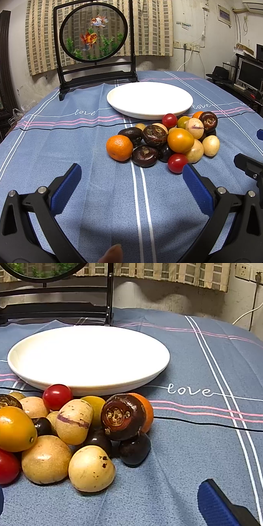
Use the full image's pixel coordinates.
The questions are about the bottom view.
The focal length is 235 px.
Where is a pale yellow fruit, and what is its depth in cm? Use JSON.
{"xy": [92, 468], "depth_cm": 17.2}
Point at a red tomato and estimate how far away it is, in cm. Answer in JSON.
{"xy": [1, 466], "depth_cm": 18.1}
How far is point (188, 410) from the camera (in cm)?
27.9
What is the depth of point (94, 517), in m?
0.165
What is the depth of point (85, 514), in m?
0.169
